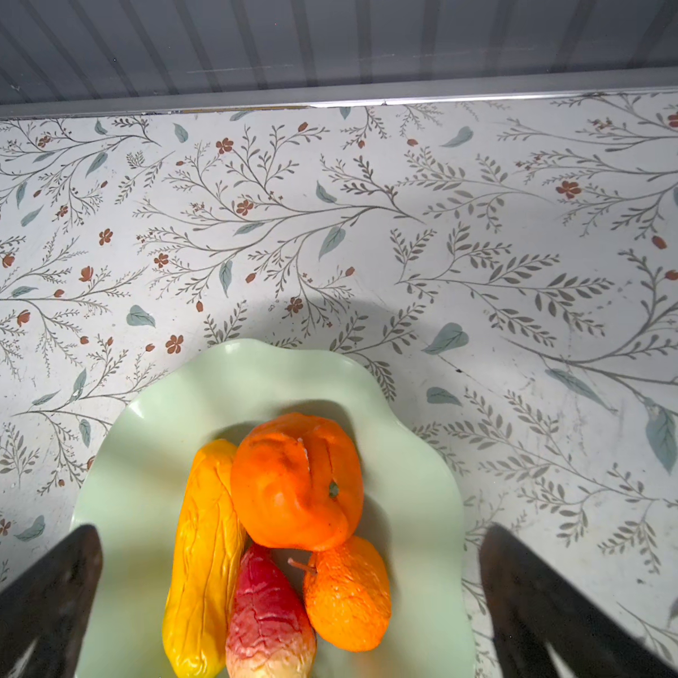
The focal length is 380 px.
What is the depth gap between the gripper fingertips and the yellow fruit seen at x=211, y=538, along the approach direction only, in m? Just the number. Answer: 0.090
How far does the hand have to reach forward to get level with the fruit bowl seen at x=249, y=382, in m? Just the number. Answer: 0.137
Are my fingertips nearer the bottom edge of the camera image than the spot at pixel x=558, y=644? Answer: no
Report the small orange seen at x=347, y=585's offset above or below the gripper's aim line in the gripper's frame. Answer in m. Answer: down by 0.110
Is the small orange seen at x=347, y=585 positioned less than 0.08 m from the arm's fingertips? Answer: no
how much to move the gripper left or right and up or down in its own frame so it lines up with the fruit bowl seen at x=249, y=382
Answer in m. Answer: left by 0.024 / down by 0.046
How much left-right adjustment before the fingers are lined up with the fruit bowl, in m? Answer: left by 0.024
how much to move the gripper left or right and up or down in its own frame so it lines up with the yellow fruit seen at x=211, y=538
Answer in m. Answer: left by 0.046 / down by 0.118
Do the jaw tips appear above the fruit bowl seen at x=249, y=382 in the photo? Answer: no
